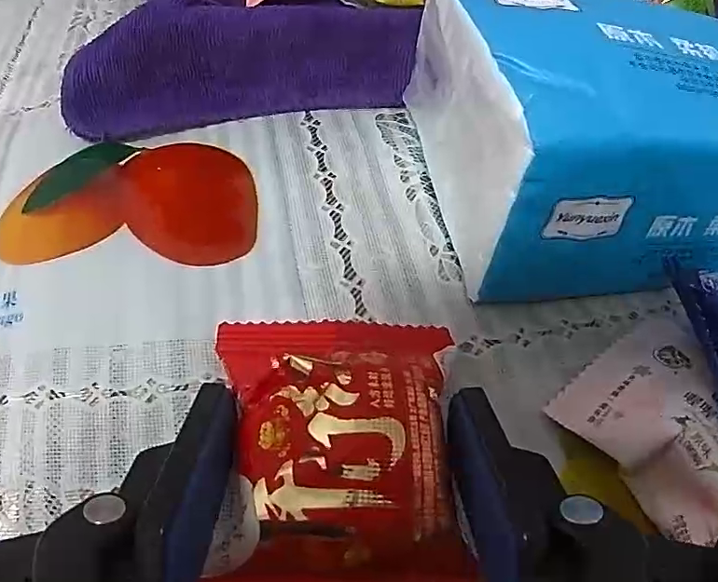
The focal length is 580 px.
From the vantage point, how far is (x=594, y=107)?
0.116 metres

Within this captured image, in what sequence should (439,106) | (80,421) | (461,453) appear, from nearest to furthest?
(461,453) < (80,421) < (439,106)

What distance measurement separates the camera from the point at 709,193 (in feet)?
0.421

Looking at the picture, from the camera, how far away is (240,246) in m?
0.154

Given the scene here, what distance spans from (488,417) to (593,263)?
2.54 inches

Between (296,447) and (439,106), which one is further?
(439,106)

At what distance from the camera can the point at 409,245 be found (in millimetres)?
162

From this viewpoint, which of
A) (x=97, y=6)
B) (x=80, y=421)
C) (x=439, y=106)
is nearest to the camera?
(x=80, y=421)

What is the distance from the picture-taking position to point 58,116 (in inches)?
7.03

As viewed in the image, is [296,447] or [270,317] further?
[270,317]

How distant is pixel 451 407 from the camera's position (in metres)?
0.104

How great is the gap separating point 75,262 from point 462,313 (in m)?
0.106

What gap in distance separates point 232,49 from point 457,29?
0.235ft

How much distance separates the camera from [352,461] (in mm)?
93

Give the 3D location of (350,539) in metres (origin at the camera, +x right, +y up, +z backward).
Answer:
(-0.001, -0.041, -0.088)

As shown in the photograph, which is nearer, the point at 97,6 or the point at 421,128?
the point at 421,128

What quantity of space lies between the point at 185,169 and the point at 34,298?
62 millimetres

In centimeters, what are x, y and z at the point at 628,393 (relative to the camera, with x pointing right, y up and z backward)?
(6.4, -2.5, -12.5)

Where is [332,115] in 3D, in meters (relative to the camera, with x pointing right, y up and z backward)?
(-0.009, 0.061, -0.192)

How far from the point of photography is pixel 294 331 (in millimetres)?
121

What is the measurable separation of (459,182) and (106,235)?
9.9 centimetres

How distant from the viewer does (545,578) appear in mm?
64

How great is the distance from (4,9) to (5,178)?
0.143 m
